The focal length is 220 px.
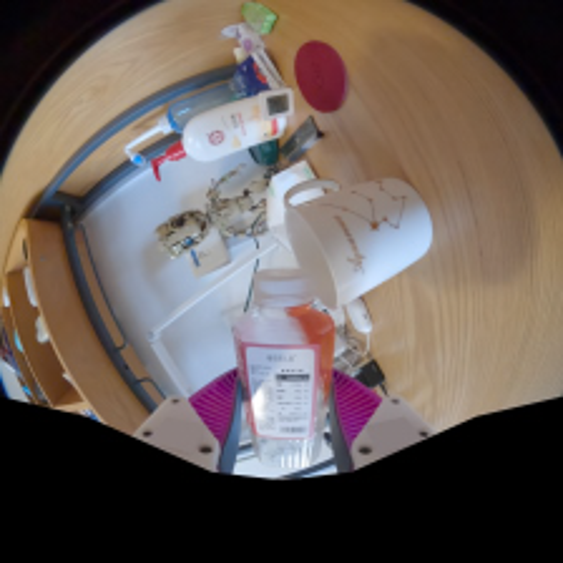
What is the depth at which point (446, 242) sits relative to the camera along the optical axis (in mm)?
119

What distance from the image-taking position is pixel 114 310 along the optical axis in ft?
1.46

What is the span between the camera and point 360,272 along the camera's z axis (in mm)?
119

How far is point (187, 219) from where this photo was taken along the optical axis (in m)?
0.31

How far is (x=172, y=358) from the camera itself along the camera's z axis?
48.9 centimetres

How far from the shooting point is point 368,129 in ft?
0.43

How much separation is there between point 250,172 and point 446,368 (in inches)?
19.14

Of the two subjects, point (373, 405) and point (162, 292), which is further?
point (162, 292)

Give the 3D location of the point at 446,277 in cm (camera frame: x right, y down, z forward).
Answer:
(12.4, -0.2, 13.2)

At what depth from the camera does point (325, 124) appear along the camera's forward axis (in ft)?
0.59

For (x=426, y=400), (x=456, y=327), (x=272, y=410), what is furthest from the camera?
(x=426, y=400)

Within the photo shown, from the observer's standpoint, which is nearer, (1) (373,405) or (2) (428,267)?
(1) (373,405)

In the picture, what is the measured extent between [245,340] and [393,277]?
170mm

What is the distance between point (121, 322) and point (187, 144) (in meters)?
0.47

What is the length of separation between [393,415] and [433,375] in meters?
0.17

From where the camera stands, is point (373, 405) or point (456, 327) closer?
point (373, 405)

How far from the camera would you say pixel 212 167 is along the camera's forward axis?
441 millimetres

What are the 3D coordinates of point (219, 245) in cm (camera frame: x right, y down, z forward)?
(-12.4, -7.1, 42.4)

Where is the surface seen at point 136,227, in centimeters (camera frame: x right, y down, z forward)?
(-34.7, -12.7, 43.1)

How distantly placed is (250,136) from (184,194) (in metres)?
0.27

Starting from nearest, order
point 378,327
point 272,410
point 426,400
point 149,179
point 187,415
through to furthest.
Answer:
point 187,415
point 272,410
point 426,400
point 378,327
point 149,179

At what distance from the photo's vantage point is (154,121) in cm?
29.1

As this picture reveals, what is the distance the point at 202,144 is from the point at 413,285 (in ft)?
0.94
